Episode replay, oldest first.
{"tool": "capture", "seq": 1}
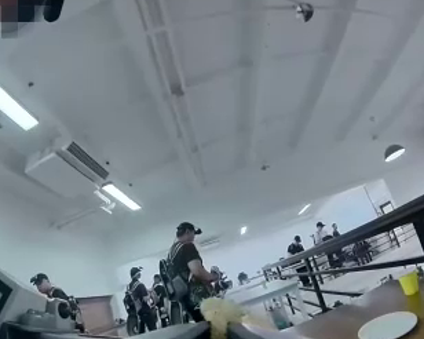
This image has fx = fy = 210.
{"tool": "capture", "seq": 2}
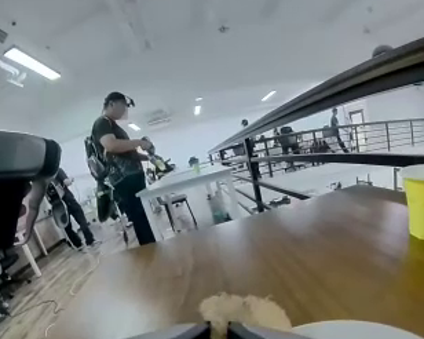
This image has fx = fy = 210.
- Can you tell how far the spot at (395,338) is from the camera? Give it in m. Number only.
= 0.07
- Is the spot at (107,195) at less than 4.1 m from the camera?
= Yes
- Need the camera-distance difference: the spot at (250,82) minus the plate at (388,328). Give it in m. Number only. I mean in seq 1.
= 2.95
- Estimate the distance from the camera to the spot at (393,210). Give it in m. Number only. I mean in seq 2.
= 0.27
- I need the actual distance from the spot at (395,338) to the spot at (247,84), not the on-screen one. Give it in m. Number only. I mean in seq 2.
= 4.58
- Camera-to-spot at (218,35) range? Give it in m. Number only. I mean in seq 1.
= 2.50
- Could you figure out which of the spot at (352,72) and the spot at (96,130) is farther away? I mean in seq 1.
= spot at (352,72)
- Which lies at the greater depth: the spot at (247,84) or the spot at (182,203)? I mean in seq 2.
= spot at (247,84)
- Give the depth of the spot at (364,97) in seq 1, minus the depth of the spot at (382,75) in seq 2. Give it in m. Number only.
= 3.62
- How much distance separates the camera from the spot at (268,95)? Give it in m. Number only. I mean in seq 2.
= 4.36
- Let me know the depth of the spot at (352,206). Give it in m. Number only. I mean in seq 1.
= 4.68
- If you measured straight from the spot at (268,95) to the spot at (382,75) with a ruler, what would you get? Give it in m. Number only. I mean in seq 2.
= 4.28
